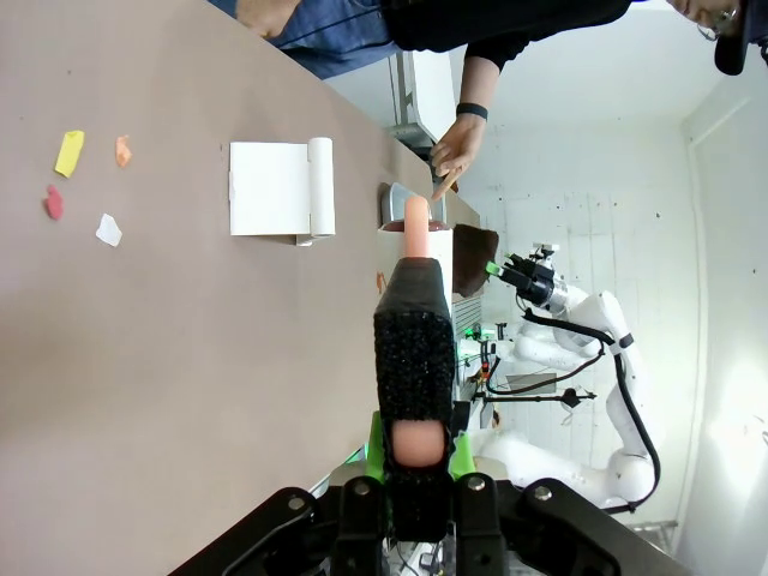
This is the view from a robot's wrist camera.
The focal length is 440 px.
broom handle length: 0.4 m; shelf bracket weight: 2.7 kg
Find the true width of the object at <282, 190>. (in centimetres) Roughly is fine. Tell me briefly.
Approximately 11 centimeters.
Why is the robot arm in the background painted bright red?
It isn't red; the robot arm in the background is white.
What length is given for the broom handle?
0.4 m
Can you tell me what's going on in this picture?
A gripper is held over a brownish table with a few small colourful scraps and a white item with a rolled edge on it, while a person reaches in at the table's edge and white robot arms stand in the background.
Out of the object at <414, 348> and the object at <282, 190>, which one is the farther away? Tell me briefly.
It's the object at <282, 190>.
